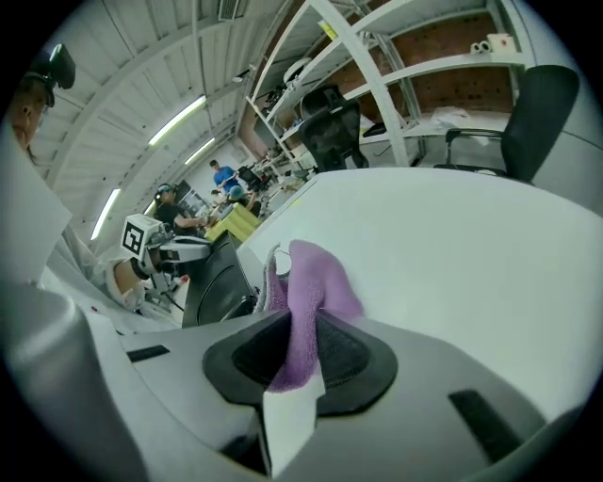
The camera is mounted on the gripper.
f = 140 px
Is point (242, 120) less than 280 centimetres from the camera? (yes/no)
no
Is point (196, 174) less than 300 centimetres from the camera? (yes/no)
no
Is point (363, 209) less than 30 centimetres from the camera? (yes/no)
yes
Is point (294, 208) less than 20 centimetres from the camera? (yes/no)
no
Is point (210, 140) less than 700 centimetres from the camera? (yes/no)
yes
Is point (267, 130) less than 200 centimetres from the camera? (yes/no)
no
